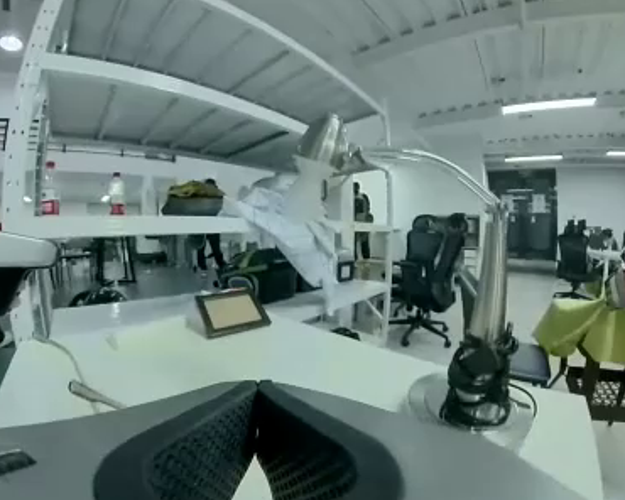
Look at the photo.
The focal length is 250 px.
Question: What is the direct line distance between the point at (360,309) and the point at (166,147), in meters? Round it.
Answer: 2.28 meters

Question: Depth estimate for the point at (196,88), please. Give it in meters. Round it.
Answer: 0.65 meters

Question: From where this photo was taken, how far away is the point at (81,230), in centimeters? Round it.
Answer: 44 centimeters

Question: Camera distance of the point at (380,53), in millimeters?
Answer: 2258 millimeters

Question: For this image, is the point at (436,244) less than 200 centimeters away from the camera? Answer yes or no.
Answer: no

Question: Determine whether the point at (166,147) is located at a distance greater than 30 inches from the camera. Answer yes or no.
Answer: yes

